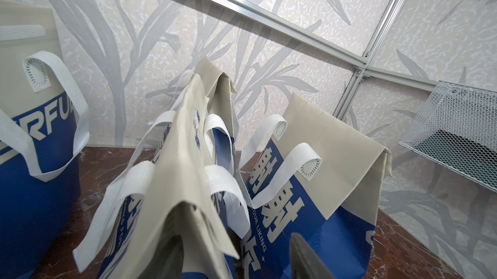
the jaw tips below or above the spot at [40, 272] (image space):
above
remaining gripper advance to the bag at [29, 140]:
3.3 inches
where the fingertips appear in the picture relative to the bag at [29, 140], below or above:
below
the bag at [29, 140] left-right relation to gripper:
left
